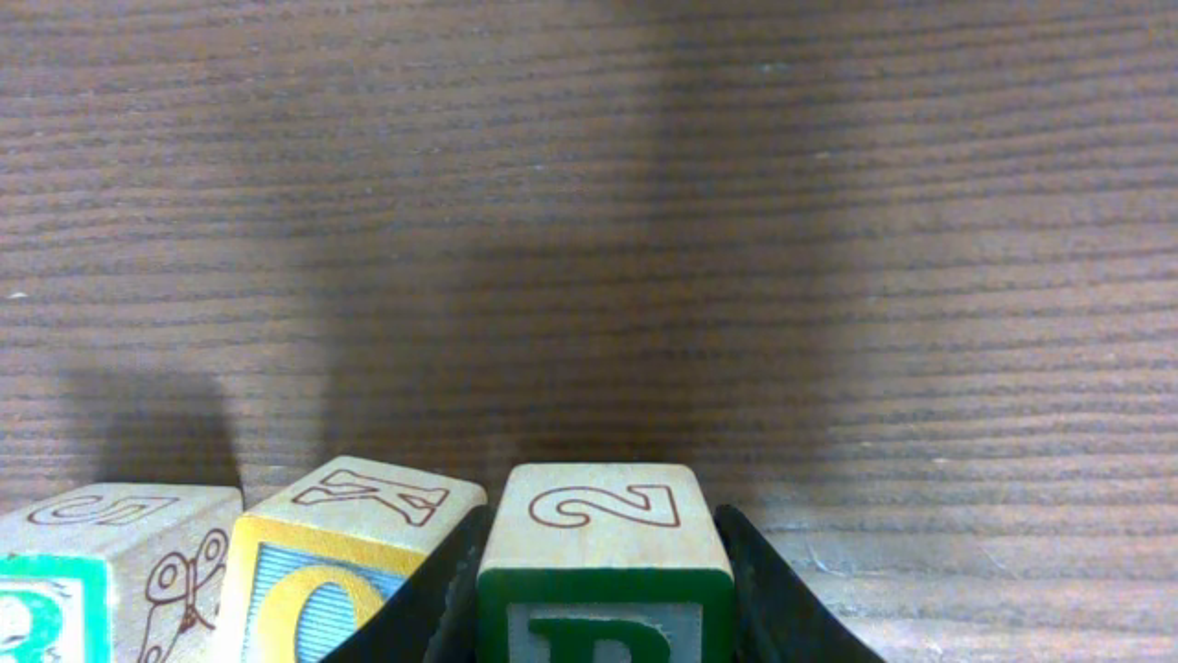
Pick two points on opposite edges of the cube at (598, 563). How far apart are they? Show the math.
Real size ≈ 2.9 cm
Endpoints: (481, 563), (727, 563)
Size in the image = 727 − 481 = 246 px
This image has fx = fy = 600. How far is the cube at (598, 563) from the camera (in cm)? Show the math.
Depth = focal length × real size ÷ size in the image = 600 × 2.9 ÷ 246 = 7.1 cm
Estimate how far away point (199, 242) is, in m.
0.110
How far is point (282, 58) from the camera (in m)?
0.107
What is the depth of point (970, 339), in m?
0.105
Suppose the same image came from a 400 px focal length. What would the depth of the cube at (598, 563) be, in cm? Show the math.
Depth = focal length × real size ÷ size in the image = 400 × 2.9 ÷ 246 = 4.7 cm
